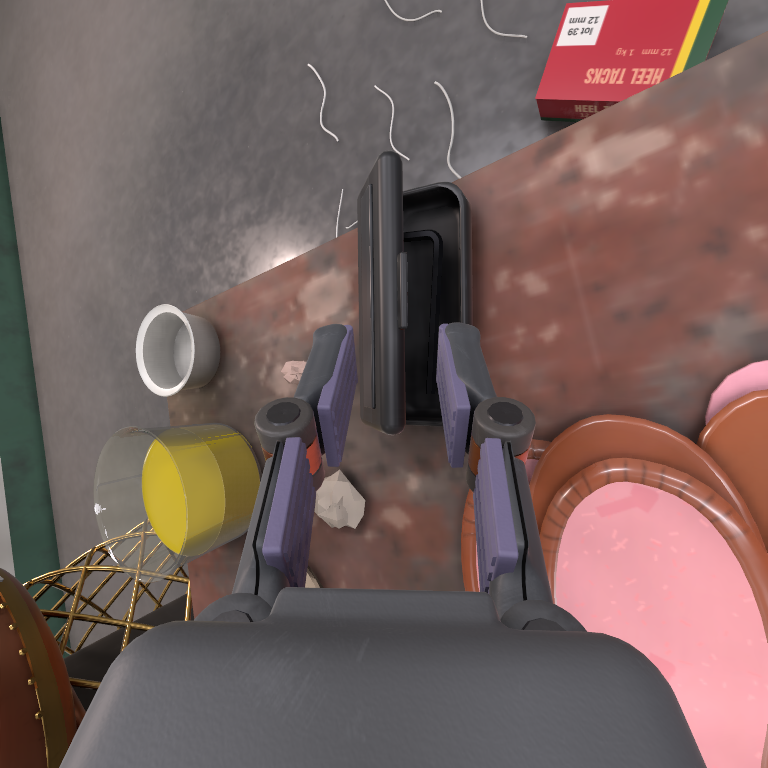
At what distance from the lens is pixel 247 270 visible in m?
1.284

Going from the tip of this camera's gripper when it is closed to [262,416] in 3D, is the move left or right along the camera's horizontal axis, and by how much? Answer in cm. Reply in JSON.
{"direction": "left", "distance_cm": 3.5}

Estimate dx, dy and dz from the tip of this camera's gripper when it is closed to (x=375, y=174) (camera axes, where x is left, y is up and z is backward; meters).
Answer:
(0.007, 0.083, -0.031)

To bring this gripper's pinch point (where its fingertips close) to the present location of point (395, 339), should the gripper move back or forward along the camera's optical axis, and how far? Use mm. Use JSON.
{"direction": "forward", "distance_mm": 27}

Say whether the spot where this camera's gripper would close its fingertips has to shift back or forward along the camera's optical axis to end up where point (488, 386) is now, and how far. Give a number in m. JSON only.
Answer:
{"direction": "back", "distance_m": 0.024}

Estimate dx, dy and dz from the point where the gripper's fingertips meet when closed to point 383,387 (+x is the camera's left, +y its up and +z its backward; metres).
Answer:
(0.004, -0.004, -0.028)

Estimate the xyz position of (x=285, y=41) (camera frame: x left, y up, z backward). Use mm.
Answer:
(288, 1001, -1194)

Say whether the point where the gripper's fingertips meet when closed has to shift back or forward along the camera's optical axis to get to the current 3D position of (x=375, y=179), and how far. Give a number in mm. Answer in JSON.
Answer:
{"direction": "forward", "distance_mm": 31}

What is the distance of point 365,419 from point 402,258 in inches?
2.96

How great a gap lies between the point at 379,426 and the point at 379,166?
4.12 inches

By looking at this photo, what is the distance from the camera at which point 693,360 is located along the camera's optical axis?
0.161 metres

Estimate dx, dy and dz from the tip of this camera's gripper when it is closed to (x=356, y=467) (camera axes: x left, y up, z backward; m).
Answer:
(0.020, -0.050, -0.100)

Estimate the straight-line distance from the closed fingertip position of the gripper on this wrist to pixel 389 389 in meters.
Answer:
0.028

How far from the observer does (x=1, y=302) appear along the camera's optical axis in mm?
1898

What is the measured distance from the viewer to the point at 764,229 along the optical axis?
0.151m

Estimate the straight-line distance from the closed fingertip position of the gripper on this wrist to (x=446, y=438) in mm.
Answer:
27

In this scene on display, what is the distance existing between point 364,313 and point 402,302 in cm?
2.8

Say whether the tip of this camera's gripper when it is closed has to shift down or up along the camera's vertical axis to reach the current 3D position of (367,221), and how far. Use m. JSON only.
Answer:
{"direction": "up", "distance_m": 0.067}

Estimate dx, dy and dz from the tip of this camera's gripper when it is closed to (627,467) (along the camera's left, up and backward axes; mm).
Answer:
(-89, -34, -19)

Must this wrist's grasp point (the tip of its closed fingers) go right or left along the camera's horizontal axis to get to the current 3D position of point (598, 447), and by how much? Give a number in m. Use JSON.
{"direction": "right", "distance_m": 0.083}
